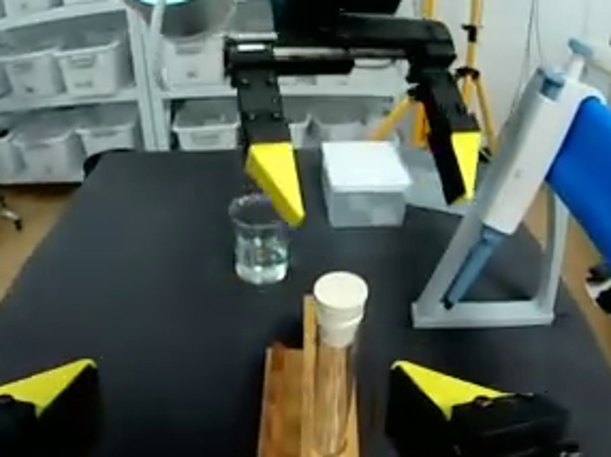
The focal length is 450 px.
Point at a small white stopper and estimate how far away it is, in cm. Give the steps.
Location: (338, 295)
Opposite edges: (329, 345), (345, 272)
Size in pixels = sqrt((345 - 329)**2 + (345 - 272)**2) = 75 px
Physical size ~ 3.1 cm
Depth = focal length * physical size / size in pixels = 450 * 3.1 / 75 = 18.6 cm
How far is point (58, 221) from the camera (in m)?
0.632
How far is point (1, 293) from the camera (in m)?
1.607
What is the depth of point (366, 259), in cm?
52.5
